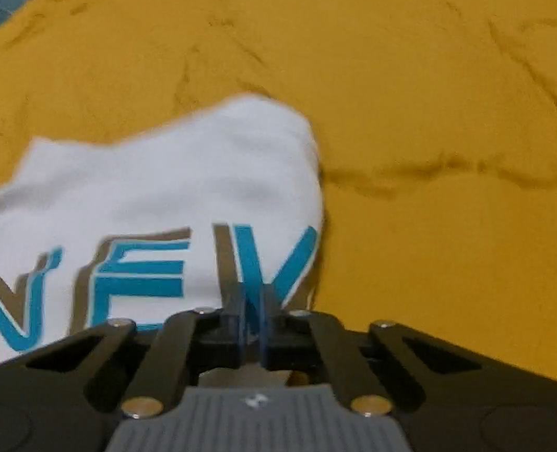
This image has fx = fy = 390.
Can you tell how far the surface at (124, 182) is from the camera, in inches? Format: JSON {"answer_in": 8}
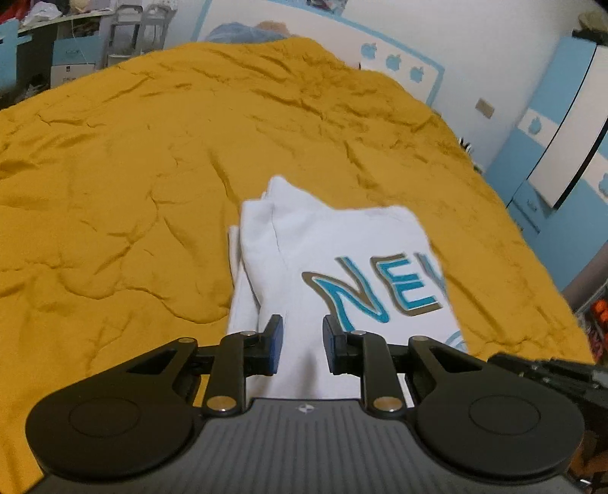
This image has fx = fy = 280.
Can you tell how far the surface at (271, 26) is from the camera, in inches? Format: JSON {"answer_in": 51}
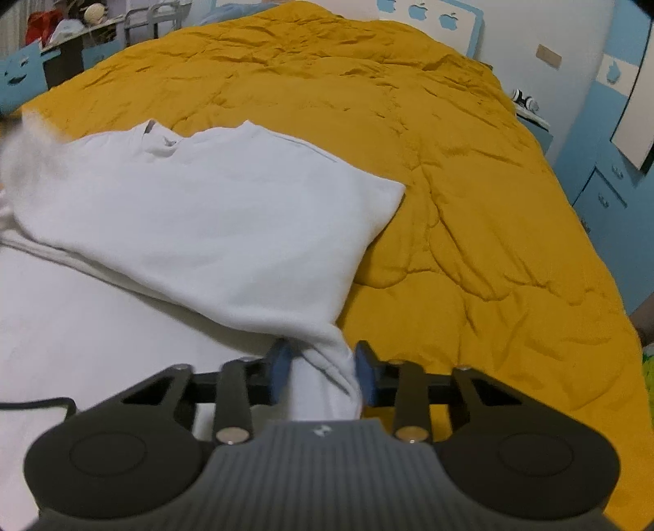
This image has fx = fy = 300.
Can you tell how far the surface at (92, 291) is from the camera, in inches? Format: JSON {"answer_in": 7}
